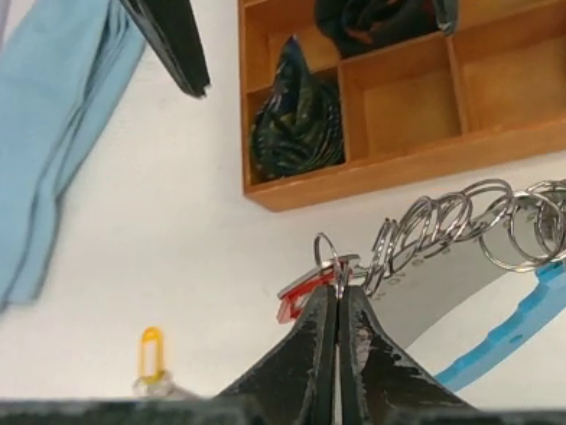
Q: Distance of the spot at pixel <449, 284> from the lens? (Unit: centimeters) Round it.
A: 15 cm.
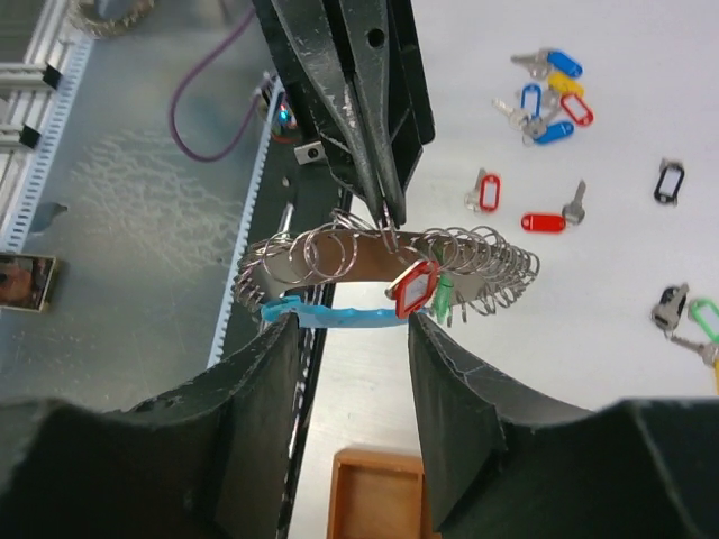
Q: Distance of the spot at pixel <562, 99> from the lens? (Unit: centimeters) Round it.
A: 53 cm.
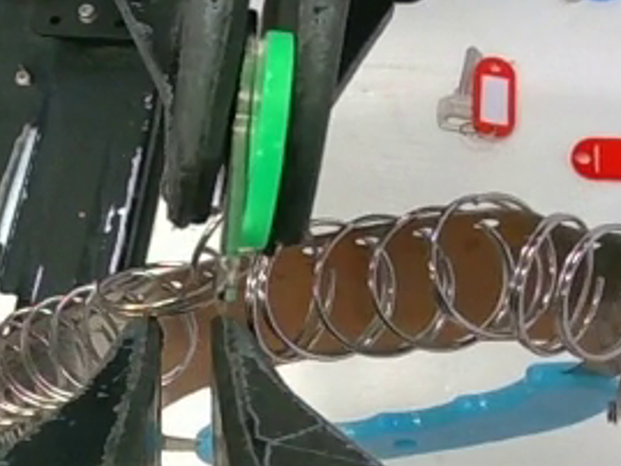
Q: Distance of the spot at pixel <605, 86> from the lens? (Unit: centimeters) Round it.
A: 48 cm.
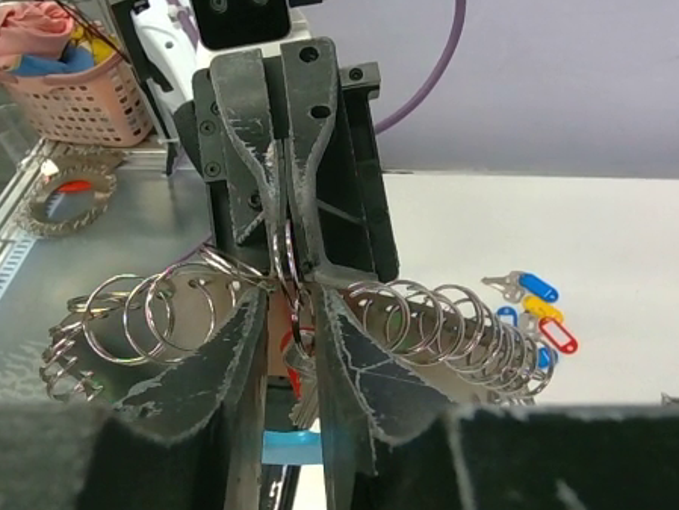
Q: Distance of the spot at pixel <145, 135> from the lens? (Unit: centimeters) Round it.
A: 97 cm.
